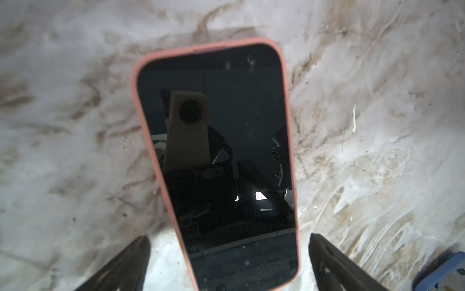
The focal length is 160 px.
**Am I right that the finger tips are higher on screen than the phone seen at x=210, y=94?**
no

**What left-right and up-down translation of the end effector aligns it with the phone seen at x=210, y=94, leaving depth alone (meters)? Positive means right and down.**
[-0.008, -0.075]

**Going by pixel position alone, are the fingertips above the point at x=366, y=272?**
yes

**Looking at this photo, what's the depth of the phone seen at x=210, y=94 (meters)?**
0.085

